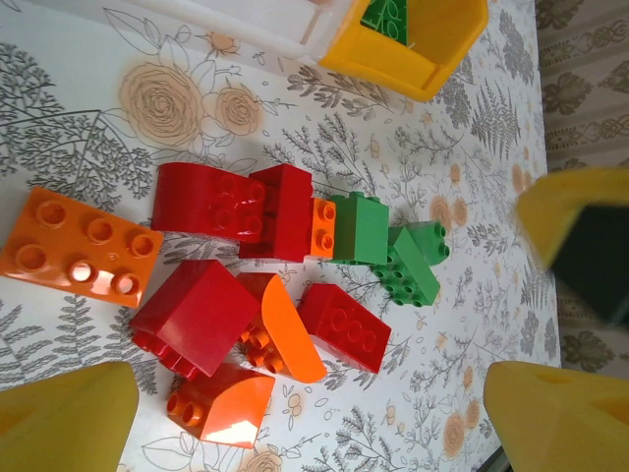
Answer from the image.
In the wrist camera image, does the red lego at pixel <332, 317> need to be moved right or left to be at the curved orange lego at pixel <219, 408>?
left
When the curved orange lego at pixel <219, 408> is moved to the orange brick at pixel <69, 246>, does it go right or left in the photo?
left
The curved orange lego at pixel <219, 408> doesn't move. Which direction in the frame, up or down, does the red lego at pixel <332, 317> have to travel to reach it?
down
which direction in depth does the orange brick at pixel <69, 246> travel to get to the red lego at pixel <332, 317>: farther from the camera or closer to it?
farther
